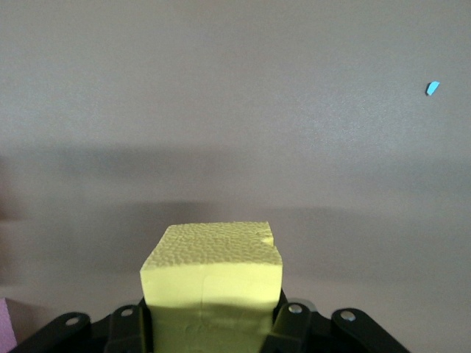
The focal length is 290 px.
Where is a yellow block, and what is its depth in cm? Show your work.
Pixel: (211, 275)
Edges: (142, 287), (280, 287)
Apparent span = 280 - 142 = 138 px
Actual span ≈ 5.7 cm
Depth = focal length * actual span / apparent span = 290 * 5.7 / 138 = 12.0 cm
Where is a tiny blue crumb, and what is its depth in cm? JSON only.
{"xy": [434, 84], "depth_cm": 25.4}
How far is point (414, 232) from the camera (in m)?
0.275
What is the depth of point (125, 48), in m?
0.256
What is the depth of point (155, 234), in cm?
27.9
